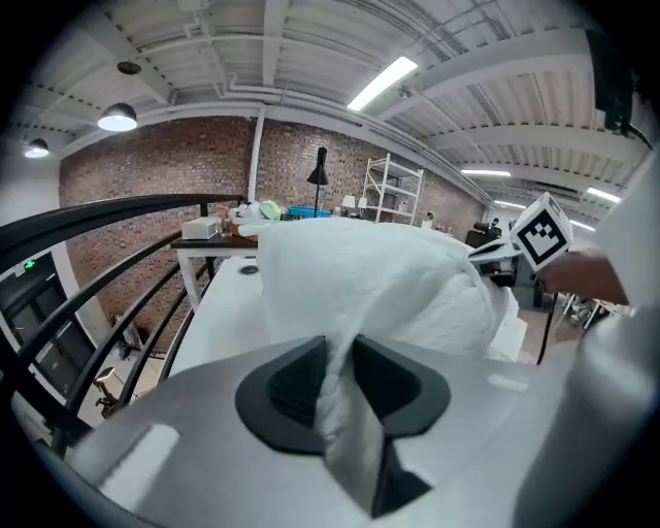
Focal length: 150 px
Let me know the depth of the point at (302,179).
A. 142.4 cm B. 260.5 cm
B
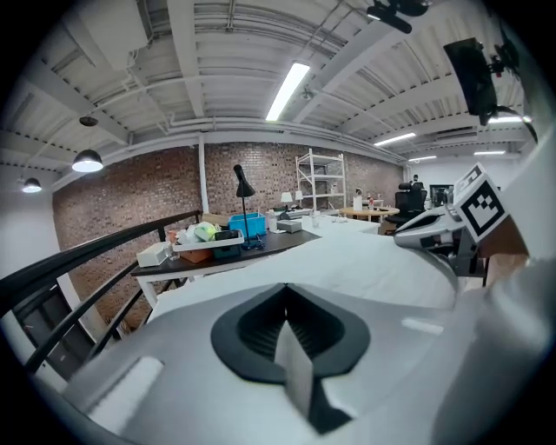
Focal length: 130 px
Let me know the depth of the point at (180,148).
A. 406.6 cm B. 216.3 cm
B
